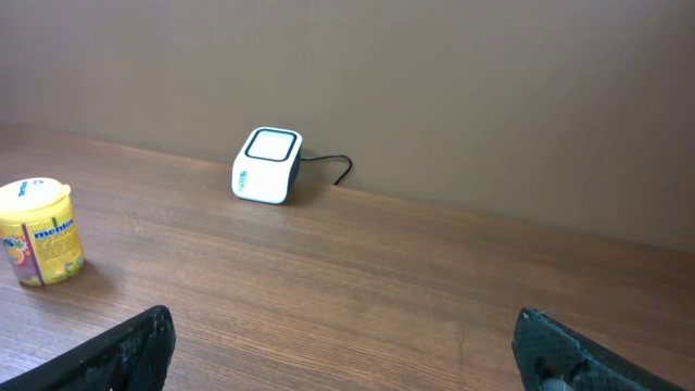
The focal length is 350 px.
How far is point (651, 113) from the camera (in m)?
0.520
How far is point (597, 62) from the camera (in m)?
0.507
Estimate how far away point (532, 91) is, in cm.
54.0
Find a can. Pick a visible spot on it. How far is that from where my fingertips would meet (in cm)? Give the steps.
Where the fingertips would meet: pixel (343, 323), depth: about 9.5 cm
Can: pixel (39, 235), depth: about 31.9 cm
Forward = object depth - fingertip depth = 31.9 - 9.5 = 22.4 cm
Right of the fingertips: about -27.9 cm
Down from the fingertips: about 0.3 cm
Distance = sqrt(forward^2 + right^2 + down^2) = sqrt(22.4^2 + (-27.9)^2 + 0.3^2) = 35.8 cm
